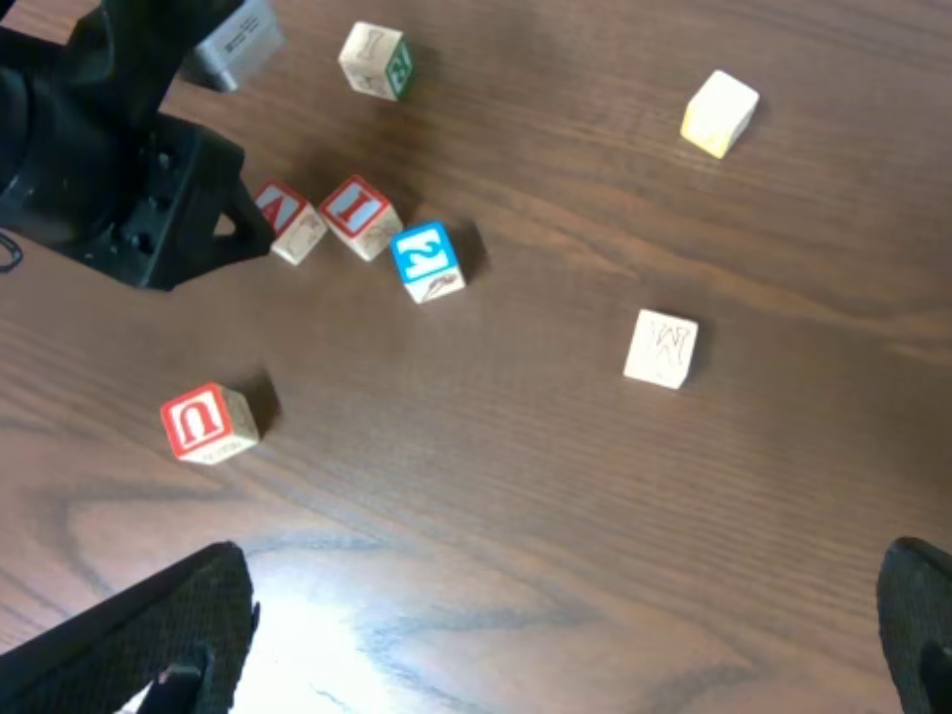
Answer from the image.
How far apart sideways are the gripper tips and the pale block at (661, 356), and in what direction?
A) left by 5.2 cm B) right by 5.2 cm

B

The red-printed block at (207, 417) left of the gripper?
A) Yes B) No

A

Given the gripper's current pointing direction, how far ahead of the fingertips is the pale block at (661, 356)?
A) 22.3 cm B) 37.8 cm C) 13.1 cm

A

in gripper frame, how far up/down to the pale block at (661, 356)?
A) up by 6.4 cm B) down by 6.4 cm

B

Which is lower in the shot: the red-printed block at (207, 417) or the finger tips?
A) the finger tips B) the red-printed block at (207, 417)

A

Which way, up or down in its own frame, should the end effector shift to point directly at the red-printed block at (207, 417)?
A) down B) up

A

